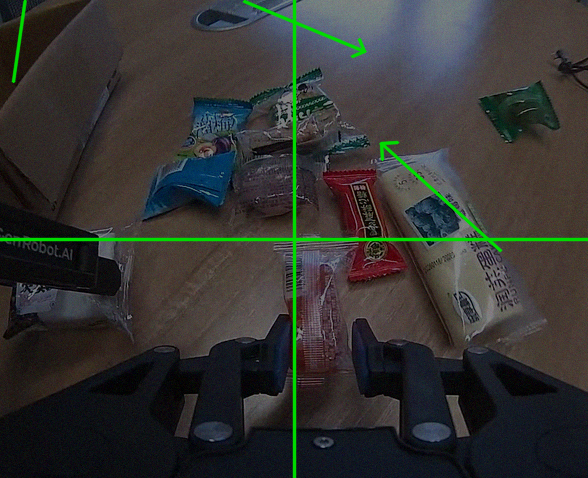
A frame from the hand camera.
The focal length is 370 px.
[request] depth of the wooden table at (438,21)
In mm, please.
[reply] 384 millimetres
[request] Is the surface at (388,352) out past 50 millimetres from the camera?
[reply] yes
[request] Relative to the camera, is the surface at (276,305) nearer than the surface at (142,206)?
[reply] yes
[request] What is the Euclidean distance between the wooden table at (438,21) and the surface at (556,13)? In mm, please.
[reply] 326 millimetres
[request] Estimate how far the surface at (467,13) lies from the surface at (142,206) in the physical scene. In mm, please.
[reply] 475 millimetres
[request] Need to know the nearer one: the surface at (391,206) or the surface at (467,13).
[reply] the surface at (391,206)
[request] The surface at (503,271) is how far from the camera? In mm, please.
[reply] 177 millimetres
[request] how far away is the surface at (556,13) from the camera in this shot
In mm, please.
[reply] 453 millimetres
